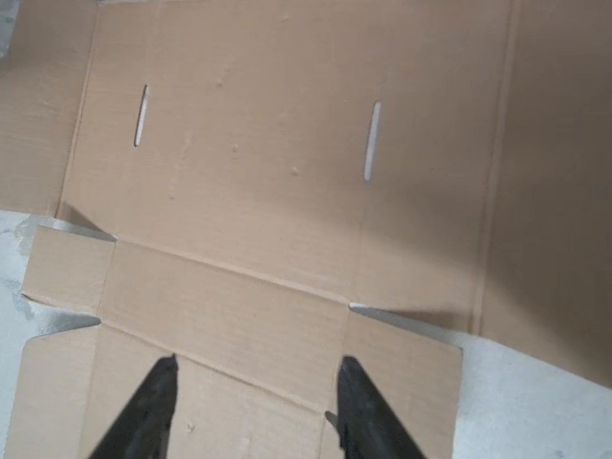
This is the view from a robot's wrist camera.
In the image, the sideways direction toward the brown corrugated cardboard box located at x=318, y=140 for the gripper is right.
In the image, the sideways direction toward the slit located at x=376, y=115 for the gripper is right.
